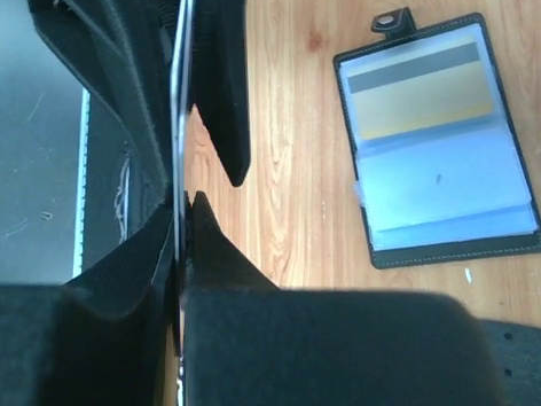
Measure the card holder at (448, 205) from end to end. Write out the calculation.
Real size ≈ 17.1 cm
Edge pixels: (407, 8), (461, 258)
Size in the image = sqrt((461 - 407)^2 + (258 - 8)^2) = 256 px
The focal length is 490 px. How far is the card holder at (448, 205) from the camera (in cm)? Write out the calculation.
Depth = focal length * real size / size in the image = 490 * 17.1 / 256 = 32.7 cm
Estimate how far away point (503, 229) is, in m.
0.293
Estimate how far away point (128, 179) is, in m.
0.462
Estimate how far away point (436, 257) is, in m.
0.318
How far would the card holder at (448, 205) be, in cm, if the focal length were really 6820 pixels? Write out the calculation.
Depth = focal length * real size / size in the image = 6820 * 17.1 / 256 = 455.6 cm
